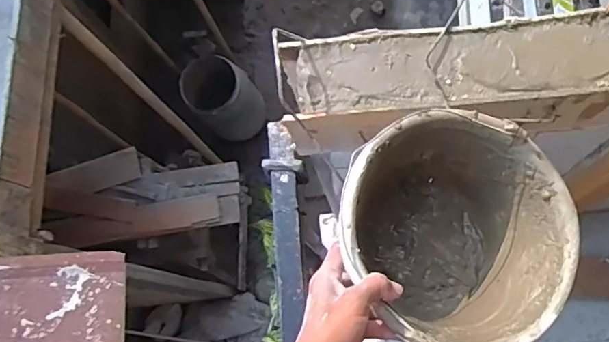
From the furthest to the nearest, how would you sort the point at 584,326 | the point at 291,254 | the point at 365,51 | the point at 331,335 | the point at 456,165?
the point at 584,326 → the point at 291,254 → the point at 365,51 → the point at 456,165 → the point at 331,335

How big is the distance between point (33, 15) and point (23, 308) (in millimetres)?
1116

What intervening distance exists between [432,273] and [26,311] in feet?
4.203

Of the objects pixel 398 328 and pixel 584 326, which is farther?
pixel 584 326

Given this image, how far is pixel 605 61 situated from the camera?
621 mm

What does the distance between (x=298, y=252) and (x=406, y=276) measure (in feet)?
0.680

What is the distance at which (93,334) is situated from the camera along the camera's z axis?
4.725ft

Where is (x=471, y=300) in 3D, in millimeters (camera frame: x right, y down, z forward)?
(206, 157, 589)

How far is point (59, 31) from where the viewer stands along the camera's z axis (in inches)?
81.81

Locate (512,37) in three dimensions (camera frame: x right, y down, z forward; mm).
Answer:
(275, -175, 643)

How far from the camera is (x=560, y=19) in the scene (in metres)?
0.638

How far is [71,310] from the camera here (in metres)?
1.479

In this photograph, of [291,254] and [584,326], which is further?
[584,326]

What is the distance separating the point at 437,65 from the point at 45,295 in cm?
131.4

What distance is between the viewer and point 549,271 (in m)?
0.523

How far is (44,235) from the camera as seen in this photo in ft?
6.312

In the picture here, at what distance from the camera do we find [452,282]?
23.86 inches

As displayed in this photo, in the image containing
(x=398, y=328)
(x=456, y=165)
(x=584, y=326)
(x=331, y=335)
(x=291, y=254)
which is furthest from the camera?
(x=584, y=326)

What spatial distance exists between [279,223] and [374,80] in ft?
0.845

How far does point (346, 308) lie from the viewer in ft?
1.395

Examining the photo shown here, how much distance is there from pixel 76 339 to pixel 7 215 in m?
0.573

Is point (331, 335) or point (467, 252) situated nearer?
point (331, 335)

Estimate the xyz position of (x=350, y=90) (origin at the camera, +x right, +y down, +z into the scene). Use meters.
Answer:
(0.065, -0.104, 0.662)
